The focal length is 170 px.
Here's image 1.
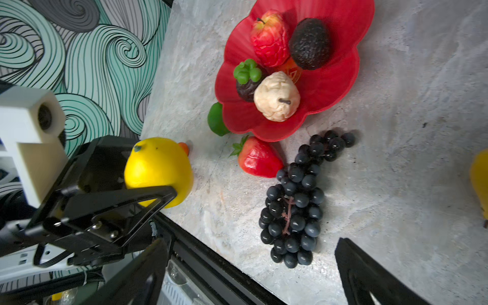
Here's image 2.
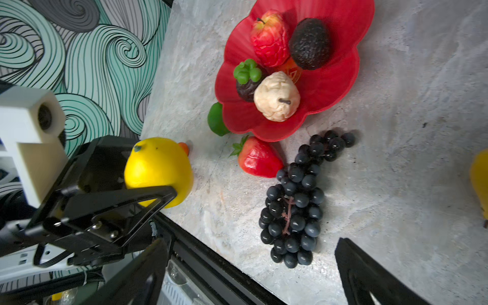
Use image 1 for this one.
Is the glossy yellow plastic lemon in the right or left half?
left
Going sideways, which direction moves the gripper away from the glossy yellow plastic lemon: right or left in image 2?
right
